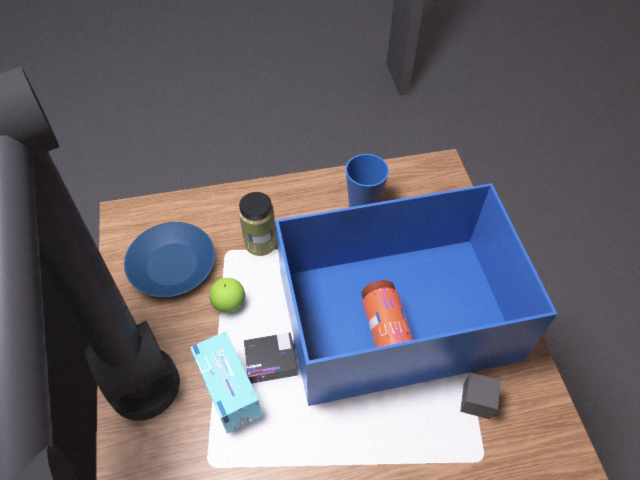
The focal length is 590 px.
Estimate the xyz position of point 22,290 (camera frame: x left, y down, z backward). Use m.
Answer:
(0.283, 0.048, -0.563)

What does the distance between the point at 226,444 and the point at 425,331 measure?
0.387 meters

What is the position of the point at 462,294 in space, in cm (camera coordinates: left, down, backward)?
(-26.2, 10.0, -108.9)

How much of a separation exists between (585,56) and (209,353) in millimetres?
2178

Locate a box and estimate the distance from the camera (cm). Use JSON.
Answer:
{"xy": [270, 358], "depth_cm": 98.8}

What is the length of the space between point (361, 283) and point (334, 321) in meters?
0.094

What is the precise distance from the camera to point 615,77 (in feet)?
7.762

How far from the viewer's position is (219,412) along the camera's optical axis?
0.885 m

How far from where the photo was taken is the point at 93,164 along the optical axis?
208.7cm

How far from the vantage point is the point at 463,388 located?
0.983 meters

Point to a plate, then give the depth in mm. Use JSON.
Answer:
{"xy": [169, 259], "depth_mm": 1129}

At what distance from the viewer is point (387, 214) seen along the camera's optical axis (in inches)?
40.33

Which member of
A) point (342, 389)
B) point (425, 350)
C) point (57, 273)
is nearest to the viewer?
point (57, 273)

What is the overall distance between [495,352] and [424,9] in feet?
6.783

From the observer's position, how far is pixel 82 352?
135.9 centimetres

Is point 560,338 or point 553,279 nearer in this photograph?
point 560,338

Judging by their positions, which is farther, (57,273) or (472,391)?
(472,391)

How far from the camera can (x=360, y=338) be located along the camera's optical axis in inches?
40.82

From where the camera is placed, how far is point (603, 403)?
1596 mm
